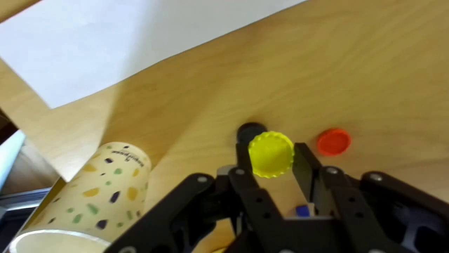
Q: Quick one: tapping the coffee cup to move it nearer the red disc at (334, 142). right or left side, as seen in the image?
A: left
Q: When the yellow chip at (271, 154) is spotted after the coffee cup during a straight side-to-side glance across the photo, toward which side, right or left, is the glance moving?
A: right
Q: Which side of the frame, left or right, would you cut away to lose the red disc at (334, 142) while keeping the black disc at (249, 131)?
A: right
